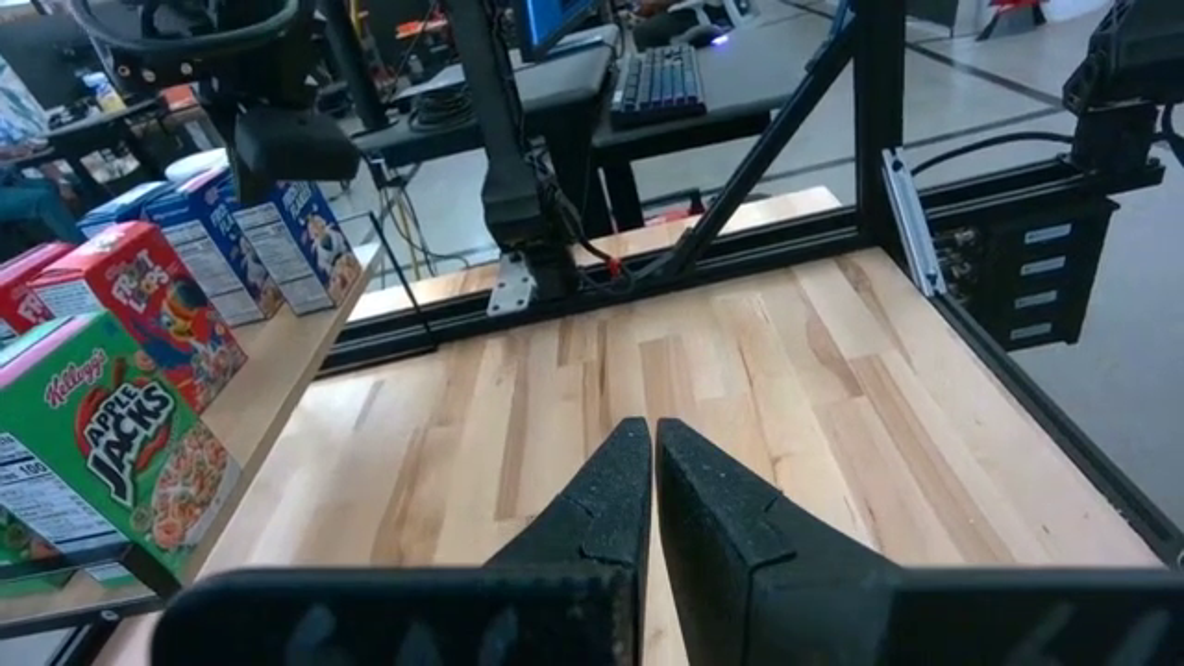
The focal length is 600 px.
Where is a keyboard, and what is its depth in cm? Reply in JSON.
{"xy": [659, 84], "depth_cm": 107.2}
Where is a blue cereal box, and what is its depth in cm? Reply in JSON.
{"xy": [191, 213], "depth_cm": 47.5}
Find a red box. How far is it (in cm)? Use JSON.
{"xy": [124, 276], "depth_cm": 38.5}
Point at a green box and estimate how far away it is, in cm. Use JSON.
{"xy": [117, 465], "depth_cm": 27.9}
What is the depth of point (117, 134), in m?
3.468
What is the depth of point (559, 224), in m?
0.653
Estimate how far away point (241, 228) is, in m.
0.480
